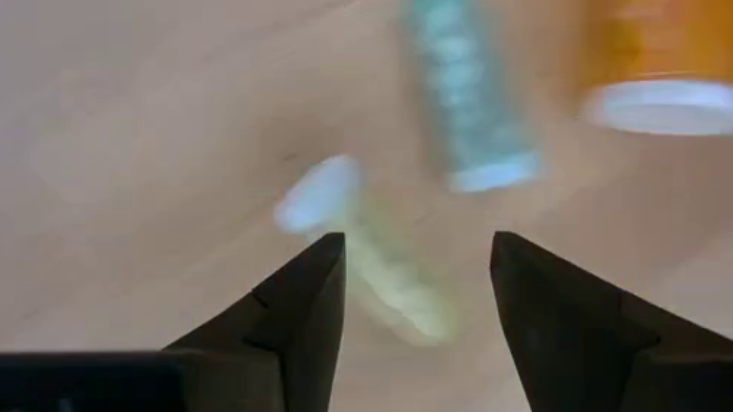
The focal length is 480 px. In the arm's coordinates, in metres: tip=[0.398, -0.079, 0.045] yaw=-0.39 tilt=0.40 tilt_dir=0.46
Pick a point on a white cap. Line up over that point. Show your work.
White cap: pixel (319, 196)
Going straight down, the gripper lands at: (359, 225)
Error right in the picture ~ -0.014 m
Error up in the picture ~ 0.010 m
Picture right, in the arm's axes = (cos(yaw), sin(yaw)) = (cos(-0.39), sin(-0.39)) = (0.925, -0.380)
Picture up, in the arm's axes = (-sin(yaw), cos(yaw)) = (0.380, 0.925)
Move = error right * picture right + error up * picture up = -0.014 * (0.925, -0.380) + 0.010 * (0.380, 0.925) = (-0.009, 0.015) m
Target = tip + move = (0.398, -0.079) + (-0.009, 0.015) = (0.389, -0.064) m
Distance to move = sqrt((-0.009)**2 + 0.015**2) = 0.017 m
Lined up before moving (within 0.02 m)? 0.017 < 0.02, so yes
